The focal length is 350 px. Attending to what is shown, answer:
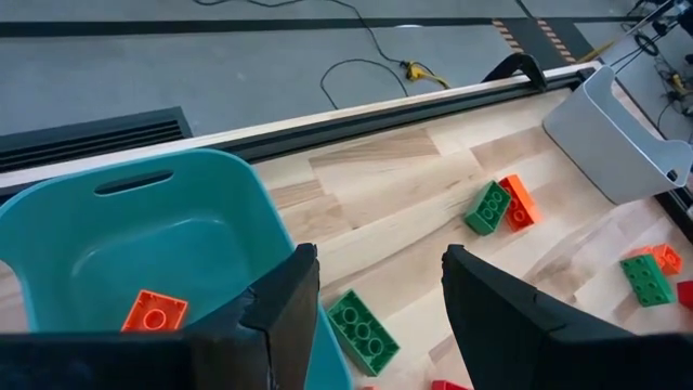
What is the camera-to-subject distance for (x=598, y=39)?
9.876 feet

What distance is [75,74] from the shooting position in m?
1.187

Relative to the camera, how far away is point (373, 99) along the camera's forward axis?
1.667 m

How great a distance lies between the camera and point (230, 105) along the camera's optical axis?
1361mm

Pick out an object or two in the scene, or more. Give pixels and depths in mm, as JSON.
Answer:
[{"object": "teal bin", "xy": [129, 238], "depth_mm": 265}, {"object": "green block", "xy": [363, 332], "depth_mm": 290}]

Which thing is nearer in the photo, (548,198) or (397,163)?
(397,163)

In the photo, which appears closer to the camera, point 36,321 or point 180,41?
point 36,321

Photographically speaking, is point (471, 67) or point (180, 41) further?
point (471, 67)

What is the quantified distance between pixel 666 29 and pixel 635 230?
4.065m

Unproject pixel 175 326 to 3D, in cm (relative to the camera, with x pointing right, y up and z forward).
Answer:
(-11.8, -8.7, 23.7)

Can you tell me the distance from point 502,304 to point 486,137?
46.7 centimetres

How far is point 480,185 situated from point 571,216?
15.5 cm

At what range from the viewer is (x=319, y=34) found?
173.6cm

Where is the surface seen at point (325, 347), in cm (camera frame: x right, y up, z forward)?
(-1.5, -9.4, 22.1)

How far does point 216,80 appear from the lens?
54.66 inches

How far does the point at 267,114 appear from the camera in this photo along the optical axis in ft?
4.621

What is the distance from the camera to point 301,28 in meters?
1.701

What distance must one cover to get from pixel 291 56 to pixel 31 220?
154.7cm
